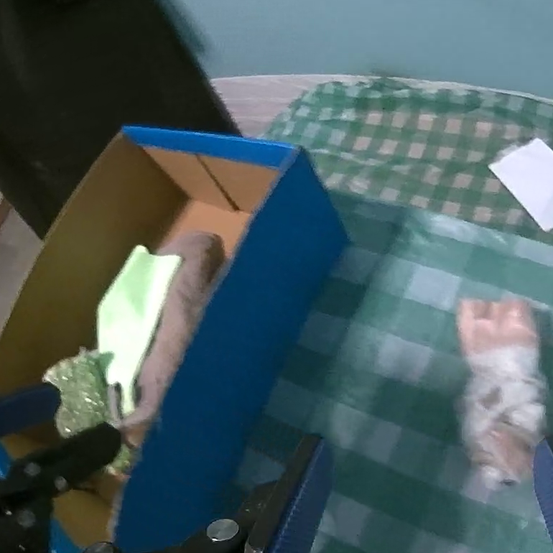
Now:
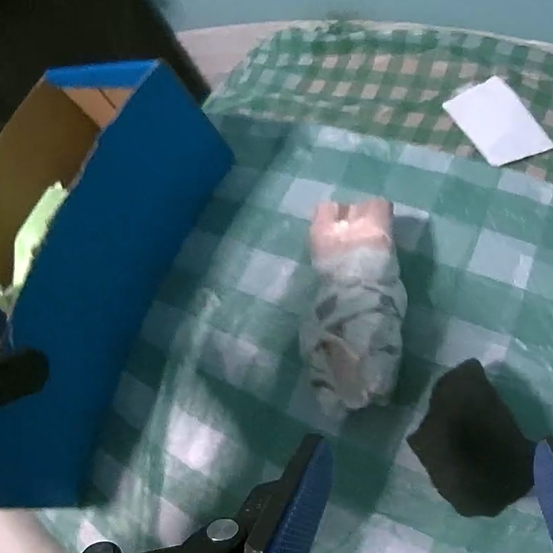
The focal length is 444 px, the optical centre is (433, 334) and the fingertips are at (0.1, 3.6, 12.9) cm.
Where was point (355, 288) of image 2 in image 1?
[515, 382]
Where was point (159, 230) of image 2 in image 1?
[287, 313]
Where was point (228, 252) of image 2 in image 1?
[357, 335]
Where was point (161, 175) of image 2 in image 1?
[294, 260]
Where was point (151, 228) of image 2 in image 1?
[282, 311]
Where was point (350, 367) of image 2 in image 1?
[519, 449]
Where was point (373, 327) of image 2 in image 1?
[536, 416]
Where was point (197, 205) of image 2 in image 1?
[315, 286]
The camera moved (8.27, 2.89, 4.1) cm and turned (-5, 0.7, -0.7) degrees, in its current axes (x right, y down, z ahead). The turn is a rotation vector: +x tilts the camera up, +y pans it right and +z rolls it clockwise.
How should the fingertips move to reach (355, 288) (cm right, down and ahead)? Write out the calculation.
Same point in image 1: (515, 382)
Lens distortion: small
Without the rotation = (515, 382) rotated by (5, -0.7, 0.7) degrees = (509, 344)
Parallax in x = 509 - 355 = 154 px
Pixels from centre = 509 - 433 = 76 px
Depth = (focal length * move right - pixels from centre * move ahead) / parallax = (444 * 8.27 - 76 * 4.1) / 154 = (3671.88 - 311.6) / 154 = 3360.28 / 154 = 21.8 cm
Right of the camera = (x - centre x) * depth / focal length = (355 - 433) * 21.8 / 444 = -3.8 cm
Down from the camera = (y - centre y) * depth / focal length = (288 - 334) * 21.8 / 444 = -2.3 cm
From the fingertips = (right, down, depth) - fingertips = (-3.8, -2.3, 21.8) - (0.1, 3.6, 12.9) = (-3.9, -5.9, 8.9) cm
If I closed now, would that point be between the fingertips? no
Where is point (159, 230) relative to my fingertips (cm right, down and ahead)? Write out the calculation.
Same point in image 1: (287, 313)
Lens distortion: too large to triangulate
Estimated depth ~ 25.8 cm
Right of the camera ~ -19.0 cm
Down from the camera ~ -7.1 cm
From the fingertips = (right, down, depth) - fingertips = (-19.0, -7.1, 25.8) - (0.1, 3.6, 12.9) = (-19.1, -10.7, 12.9) cm
If I closed now, would that point be between the fingertips? no
